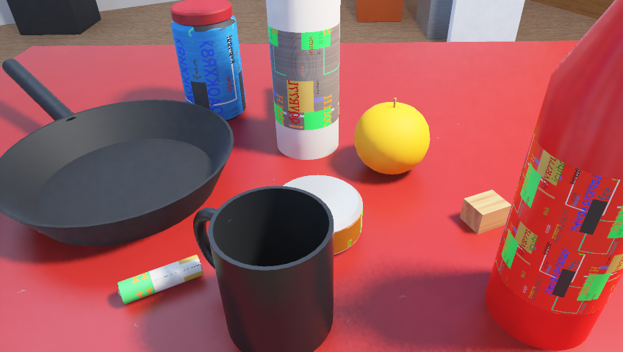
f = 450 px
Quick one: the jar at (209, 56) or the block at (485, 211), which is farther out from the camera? The jar.
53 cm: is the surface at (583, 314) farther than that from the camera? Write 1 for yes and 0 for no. 0
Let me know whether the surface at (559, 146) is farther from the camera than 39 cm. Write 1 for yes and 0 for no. 0
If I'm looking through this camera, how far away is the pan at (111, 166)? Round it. 52 cm.
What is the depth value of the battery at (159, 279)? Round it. 36 cm.
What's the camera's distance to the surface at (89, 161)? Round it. 53 cm.
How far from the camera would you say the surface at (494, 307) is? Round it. 34 cm.
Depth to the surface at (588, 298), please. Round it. 29 cm.
